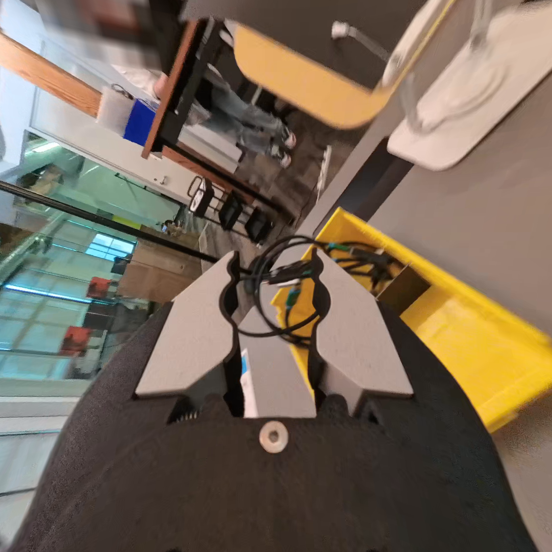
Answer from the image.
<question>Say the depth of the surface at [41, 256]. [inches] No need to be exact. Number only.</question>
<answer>192</answer>
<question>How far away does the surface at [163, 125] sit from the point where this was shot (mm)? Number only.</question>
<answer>1280</answer>
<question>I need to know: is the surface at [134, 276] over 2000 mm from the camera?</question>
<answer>Yes.</answer>
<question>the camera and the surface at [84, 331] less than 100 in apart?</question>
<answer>No.</answer>
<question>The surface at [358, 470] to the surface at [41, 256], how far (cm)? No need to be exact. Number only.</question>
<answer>694</answer>
